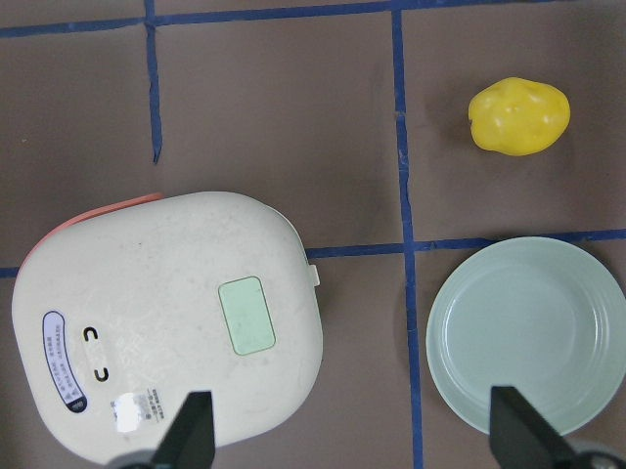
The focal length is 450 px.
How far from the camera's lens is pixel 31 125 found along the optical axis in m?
0.456

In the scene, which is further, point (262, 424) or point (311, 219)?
point (311, 219)

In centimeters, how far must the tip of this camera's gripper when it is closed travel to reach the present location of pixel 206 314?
13.6

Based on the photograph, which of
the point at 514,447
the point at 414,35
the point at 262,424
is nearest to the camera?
the point at 514,447

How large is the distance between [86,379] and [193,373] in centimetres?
6.4

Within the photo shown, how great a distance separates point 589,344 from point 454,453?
0.176 metres

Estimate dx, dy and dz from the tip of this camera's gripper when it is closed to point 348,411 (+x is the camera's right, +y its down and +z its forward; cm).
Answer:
(2.3, 12.5, 30.7)

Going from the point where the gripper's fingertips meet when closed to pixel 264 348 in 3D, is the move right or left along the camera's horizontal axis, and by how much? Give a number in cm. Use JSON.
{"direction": "left", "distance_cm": 4.2}

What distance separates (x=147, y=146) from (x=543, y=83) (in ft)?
1.309

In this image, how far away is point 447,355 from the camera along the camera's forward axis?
17.74 inches

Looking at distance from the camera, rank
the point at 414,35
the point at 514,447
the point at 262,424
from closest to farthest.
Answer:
1. the point at 514,447
2. the point at 262,424
3. the point at 414,35

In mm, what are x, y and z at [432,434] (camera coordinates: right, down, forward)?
(121, 206, 468)

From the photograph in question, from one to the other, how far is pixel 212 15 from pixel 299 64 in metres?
0.100

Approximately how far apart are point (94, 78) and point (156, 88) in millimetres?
63

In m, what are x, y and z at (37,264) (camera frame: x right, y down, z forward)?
(-0.168, 0.018, 0.274)

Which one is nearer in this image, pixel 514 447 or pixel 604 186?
pixel 514 447

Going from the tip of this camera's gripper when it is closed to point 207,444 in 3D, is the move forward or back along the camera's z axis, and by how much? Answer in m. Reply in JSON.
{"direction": "back", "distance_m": 0.022}

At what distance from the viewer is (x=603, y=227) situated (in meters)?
0.457

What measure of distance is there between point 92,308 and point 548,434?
247mm

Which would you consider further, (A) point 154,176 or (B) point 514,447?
(A) point 154,176

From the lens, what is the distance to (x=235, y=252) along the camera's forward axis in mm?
273

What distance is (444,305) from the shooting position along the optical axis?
0.445 metres

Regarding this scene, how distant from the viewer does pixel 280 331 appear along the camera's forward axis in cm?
27.6

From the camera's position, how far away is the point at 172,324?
0.890ft

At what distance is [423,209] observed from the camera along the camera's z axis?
0.457 meters

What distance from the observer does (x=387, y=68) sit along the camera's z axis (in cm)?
45.1

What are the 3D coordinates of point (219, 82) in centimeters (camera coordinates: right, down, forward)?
(-9.5, -15.2, 45.3)
